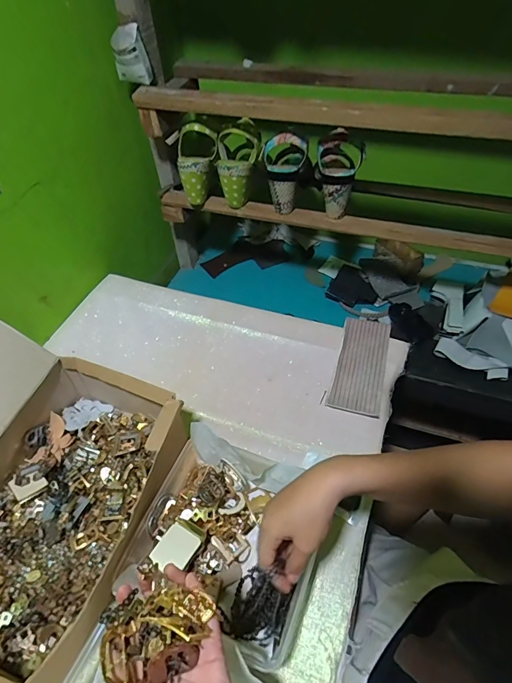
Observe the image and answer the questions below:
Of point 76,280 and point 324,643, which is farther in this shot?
point 76,280

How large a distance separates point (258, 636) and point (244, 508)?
137 mm

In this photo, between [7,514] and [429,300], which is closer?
[7,514]

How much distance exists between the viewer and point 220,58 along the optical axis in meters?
0.82

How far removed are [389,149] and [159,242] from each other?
0.55 meters

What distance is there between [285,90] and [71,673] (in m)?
0.95

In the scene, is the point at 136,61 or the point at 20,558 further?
the point at 136,61

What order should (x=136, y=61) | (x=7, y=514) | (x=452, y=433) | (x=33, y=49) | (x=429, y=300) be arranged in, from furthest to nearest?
(x=452, y=433), (x=429, y=300), (x=136, y=61), (x=33, y=49), (x=7, y=514)

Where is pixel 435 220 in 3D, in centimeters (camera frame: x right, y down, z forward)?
(39.6, -26.8, 85.9)

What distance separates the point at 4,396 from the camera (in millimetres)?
502

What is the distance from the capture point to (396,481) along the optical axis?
1.157ft

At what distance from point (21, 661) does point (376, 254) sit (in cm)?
99.4

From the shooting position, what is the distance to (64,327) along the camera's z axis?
0.72 meters

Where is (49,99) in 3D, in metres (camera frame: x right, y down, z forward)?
(-0.322, -0.376, 0.605)

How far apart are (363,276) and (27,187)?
710mm

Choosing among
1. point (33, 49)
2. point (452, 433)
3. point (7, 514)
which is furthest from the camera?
point (452, 433)

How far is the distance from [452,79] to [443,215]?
0.29 meters

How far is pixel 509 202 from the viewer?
2.447 feet

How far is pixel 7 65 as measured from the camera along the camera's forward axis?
54.0 centimetres

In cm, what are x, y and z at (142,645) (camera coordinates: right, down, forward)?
(-8.6, 23.1, 29.5)

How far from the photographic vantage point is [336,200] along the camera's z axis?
2.284ft

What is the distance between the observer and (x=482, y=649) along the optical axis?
241 millimetres

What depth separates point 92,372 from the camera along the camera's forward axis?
0.55 metres
